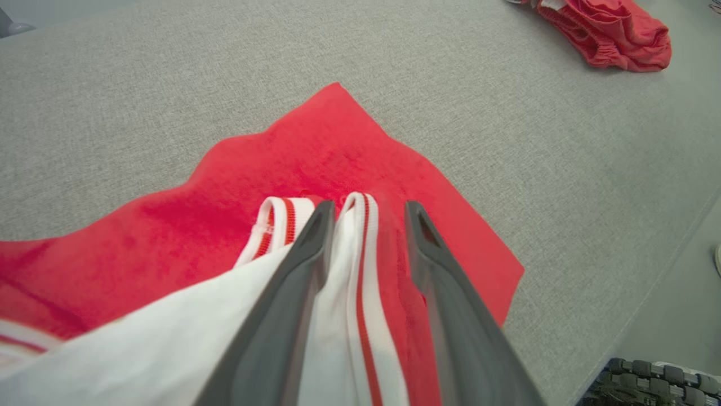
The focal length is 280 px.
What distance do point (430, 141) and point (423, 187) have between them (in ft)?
0.169

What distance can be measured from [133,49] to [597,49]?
39.9cm

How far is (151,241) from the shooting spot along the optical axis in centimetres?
11.2

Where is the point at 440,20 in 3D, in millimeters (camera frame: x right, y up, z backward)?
(76, 165, -258)

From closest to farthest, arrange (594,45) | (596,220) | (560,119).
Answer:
(596,220)
(560,119)
(594,45)

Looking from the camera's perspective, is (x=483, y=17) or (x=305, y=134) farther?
(x=483, y=17)

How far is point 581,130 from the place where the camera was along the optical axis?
21.8 cm

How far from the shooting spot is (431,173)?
0.149 meters

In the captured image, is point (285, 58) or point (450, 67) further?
point (450, 67)

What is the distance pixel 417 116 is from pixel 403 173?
0.067 metres

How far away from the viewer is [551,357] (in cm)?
15.1

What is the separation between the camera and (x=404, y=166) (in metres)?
0.142

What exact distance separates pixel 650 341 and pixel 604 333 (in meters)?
0.053

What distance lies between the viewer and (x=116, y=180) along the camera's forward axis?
0.454 ft

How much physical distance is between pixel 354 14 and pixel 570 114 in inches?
8.06

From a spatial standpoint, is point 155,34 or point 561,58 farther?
point 561,58

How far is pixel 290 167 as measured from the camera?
4.96 inches

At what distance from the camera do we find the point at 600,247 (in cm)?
18.3

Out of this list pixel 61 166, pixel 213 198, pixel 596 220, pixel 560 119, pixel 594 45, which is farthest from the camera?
pixel 594 45

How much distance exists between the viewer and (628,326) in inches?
6.91

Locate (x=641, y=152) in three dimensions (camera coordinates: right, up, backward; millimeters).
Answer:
(245, 35, -228)

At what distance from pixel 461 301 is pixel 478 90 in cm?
19.5

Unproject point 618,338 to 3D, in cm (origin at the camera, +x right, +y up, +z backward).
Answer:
(16.9, -9.6, -17.0)
